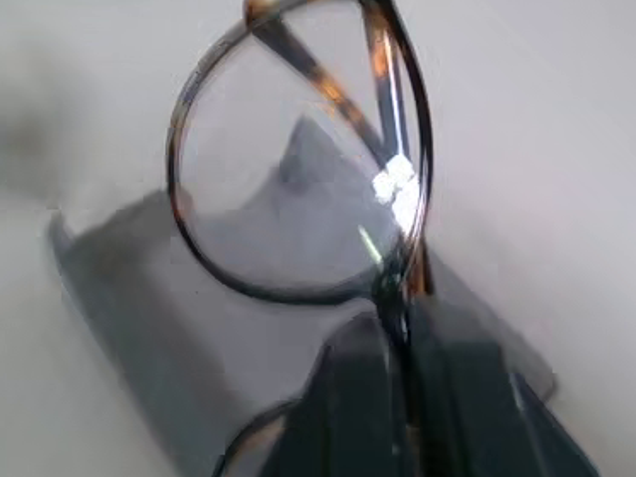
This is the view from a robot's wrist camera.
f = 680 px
depth to the surface at (423, 339)	80 millimeters
the surface at (486, 377) distance from lens	71 millimeters
the surface at (464, 421) distance from viewpoint	65 millimeters
lens-to-surface at (53, 142) distance	308 millimeters
real distance the surface at (128, 464) to the surface at (53, 142)	160 millimeters
the surface at (128, 464) depth from viewpoint	215 millimeters
viewer distance to the surface at (96, 210)	284 millimeters
